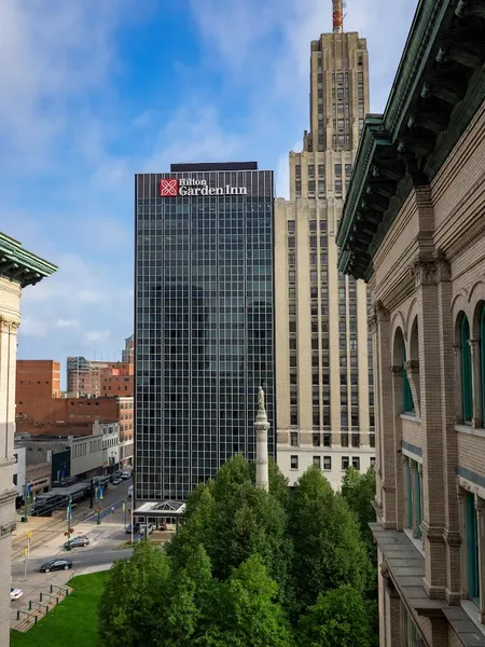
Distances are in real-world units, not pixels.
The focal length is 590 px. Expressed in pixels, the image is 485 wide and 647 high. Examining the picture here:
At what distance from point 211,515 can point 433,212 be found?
3396 cm

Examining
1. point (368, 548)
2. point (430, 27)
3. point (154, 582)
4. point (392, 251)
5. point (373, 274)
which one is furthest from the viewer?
point (368, 548)

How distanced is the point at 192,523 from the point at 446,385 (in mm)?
31170

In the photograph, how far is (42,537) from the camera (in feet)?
241

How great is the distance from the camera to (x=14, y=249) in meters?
22.5

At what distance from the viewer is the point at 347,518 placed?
37750 mm

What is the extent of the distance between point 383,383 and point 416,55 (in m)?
11.2

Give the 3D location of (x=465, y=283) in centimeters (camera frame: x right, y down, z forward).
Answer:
(416, -76, 1112)

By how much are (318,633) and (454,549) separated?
1838cm

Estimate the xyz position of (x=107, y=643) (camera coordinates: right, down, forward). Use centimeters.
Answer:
(-642, 1517, 2822)

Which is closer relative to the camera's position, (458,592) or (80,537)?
(458,592)

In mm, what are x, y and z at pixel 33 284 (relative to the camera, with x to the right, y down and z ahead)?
(-9131, -1722, 26031)

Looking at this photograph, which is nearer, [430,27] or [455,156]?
[430,27]

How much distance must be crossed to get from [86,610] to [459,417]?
144 ft

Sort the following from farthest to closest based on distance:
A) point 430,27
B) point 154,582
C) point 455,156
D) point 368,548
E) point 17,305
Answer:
point 368,548
point 154,582
point 17,305
point 455,156
point 430,27

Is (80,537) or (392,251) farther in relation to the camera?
(80,537)

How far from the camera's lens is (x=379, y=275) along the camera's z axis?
1873 centimetres

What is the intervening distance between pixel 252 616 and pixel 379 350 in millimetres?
14380

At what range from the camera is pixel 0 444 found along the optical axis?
77.8ft

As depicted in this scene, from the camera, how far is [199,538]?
37625 mm

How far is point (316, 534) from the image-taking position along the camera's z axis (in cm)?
3778

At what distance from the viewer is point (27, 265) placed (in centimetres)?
2373

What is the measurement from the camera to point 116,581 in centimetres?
2959
